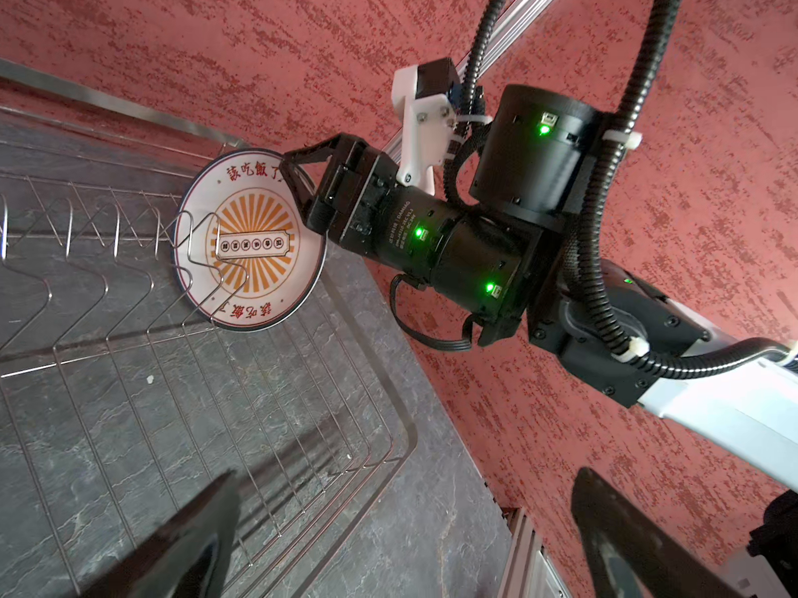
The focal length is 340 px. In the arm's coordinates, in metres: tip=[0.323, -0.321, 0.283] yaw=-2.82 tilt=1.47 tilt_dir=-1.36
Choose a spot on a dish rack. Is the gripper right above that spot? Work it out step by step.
Dish rack: pixel (102, 401)
Going straight down, the gripper lands: below the image
Offset right in the image ~ -0.079 m
Offset up in the image ~ 0.132 m
Image right, in the arm's axes = (cos(yaw), sin(yaw)) = (cos(-2.82), sin(-2.82)) = (-0.949, -0.316)
Image up, in the arm's axes = (-sin(yaw), cos(yaw)) = (0.316, -0.949)
Move = offset right * image right + offset up * image up = -0.079 * (-0.949, -0.316) + 0.132 * (0.316, -0.949) = (0.117, -0.100) m
Goal = tip + move = (0.323, -0.321) + (0.117, -0.100) = (0.440, -0.421) m
Distance to move = sqrt(0.117**2 + (-0.100)**2) = 0.154 m
Lined up (within 0.02 m)? 0.154 >= 0.02, so no
